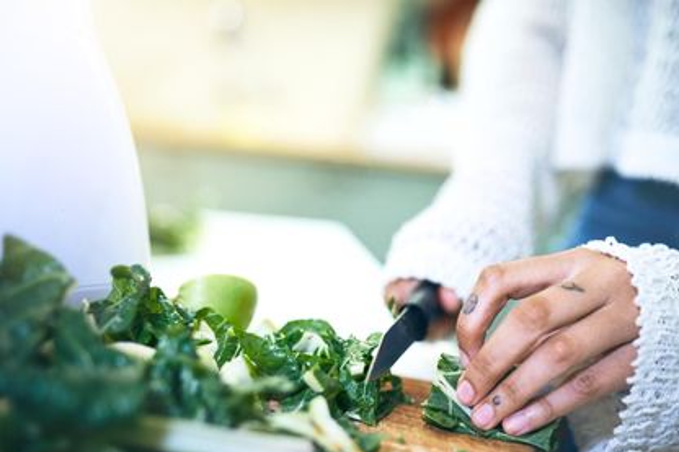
Question: What's the biggest dimension of the green apple? Roughly is fine.
Answer: about 0.07 meters

Question: How wide is the knife, for grasping purposes? Roughly is fine.
Answer: about 0.03 meters

Question: Depth estimate for the white vegetable stem at x=226, y=446, please. Roughly is fine.
Answer: about 0.71 meters

Question: Please compute the straight-line distance between the green apple at x=221, y=297 and the white vegetable stem at x=226, y=446. Roughly is fine.
Answer: about 0.27 meters

